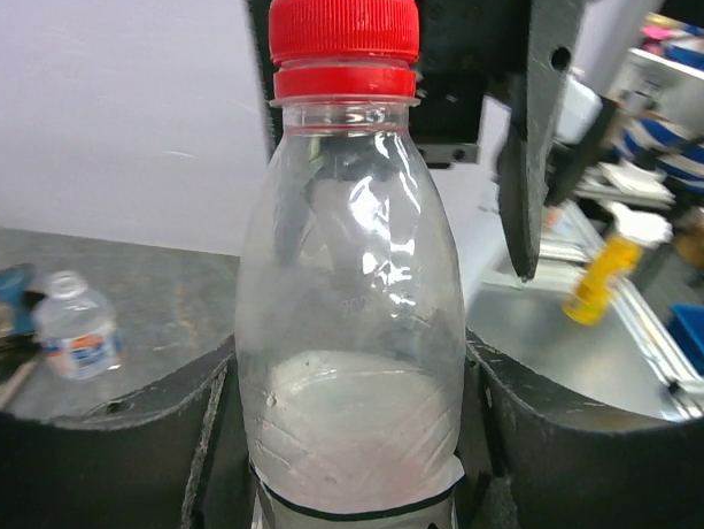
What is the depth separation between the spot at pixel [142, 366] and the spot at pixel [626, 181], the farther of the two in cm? 64.4
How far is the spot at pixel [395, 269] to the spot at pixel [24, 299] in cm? 74.4
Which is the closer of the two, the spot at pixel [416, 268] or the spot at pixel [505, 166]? spot at pixel [416, 268]
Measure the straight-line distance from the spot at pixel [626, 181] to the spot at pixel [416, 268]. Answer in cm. 143.7
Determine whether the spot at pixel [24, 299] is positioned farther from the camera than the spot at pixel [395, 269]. Yes
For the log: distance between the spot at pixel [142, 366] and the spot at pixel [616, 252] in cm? 76.2
